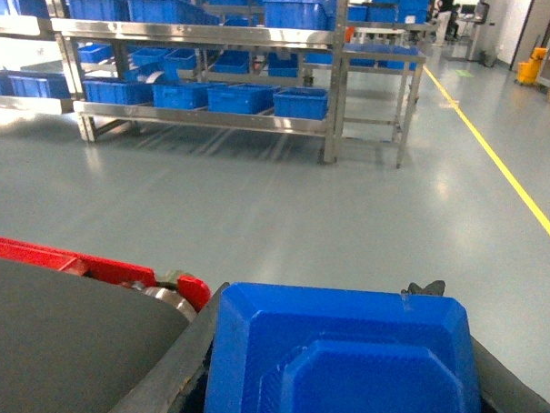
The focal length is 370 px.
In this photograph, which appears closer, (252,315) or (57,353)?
(252,315)

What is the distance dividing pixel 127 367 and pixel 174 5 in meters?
2.52

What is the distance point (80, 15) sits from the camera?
252.3cm

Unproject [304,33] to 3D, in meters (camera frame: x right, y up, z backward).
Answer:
(0.177, 1.050, -2.245)

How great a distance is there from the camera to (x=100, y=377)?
325 mm

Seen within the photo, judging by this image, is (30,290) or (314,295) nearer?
(314,295)

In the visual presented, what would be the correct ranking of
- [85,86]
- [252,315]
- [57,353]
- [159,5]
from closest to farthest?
1. [252,315]
2. [57,353]
3. [159,5]
4. [85,86]

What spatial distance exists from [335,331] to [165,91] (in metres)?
2.90

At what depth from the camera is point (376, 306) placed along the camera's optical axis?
2.53 inches

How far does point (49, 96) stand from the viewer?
2.84 metres

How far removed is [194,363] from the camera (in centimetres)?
6.5

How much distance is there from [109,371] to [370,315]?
342 millimetres

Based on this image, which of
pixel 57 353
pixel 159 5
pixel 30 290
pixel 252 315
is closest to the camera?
pixel 252 315

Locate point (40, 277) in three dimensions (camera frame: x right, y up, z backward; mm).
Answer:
(-264, -80, -421)

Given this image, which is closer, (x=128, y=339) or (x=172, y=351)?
(x=172, y=351)

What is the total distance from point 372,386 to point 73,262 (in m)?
0.47

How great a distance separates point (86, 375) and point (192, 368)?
1.047ft

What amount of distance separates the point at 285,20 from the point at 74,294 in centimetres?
224.0

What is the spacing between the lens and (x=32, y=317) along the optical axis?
36.8 centimetres

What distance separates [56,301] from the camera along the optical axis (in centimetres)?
38.9

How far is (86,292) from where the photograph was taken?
40.2cm

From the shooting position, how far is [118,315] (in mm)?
379

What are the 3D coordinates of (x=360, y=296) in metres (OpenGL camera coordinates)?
(0.016, -0.017, -0.067)
